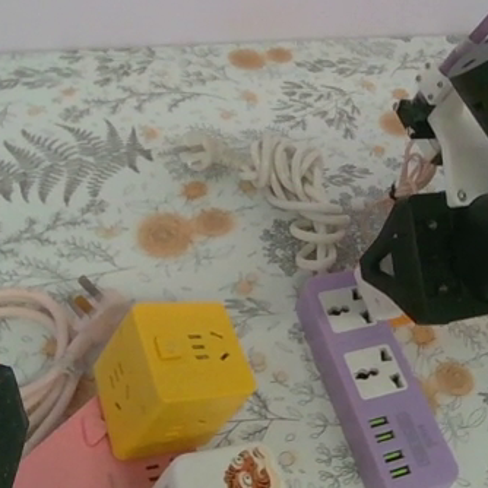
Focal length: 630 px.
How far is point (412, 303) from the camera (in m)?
0.321
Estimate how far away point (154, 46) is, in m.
0.683
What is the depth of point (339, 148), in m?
0.616
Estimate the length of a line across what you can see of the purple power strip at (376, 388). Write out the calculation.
Real size ≈ 5.5 cm
Opposite edges: (334, 405), (412, 374)
Size in pixels = √((412 − 334)² + (405 − 374)²) = 84 px
